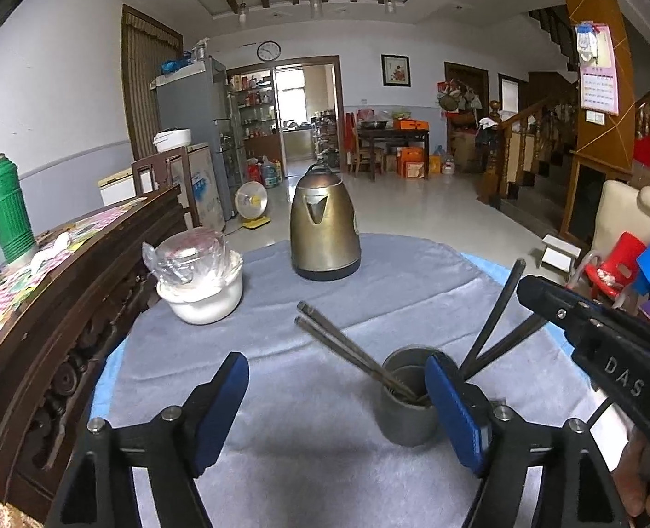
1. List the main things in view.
Kettle, white bowl, grey cup with sticks, table, fridge, wall clock, staircase, gripper jaws
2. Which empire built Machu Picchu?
The Inca Empire
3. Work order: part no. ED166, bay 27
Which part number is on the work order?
ED166
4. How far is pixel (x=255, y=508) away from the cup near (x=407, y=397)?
About 20.8 centimetres, straight-line.
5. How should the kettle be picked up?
Grip it by its handle and keep it upright, in case there is hot water inside.
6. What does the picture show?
Black gripper jaws reach over a grey-covered table holding a kettle, a white bowl and a grey cup with sticks in it, in a large home interior with a staircase.
